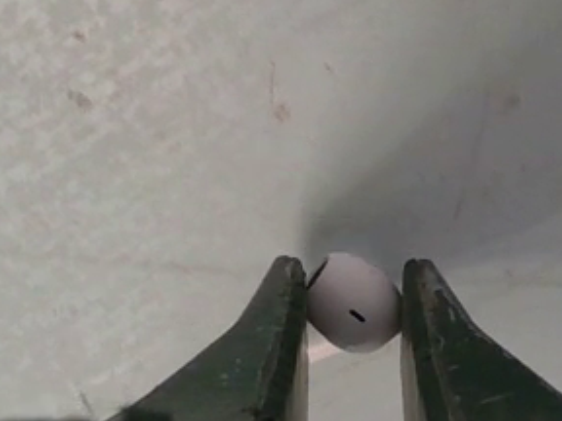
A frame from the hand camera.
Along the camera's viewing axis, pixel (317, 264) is 15.6 centimetres out.
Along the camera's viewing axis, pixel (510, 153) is 13.7 centimetres out.
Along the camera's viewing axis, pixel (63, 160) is 14.8 centimetres out.
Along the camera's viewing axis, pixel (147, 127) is 14.2 centimetres out.
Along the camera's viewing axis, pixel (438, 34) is 12.6 centimetres out.
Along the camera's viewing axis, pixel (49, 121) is 14.3 centimetres out.
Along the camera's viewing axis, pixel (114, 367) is 17.8 centimetres out.
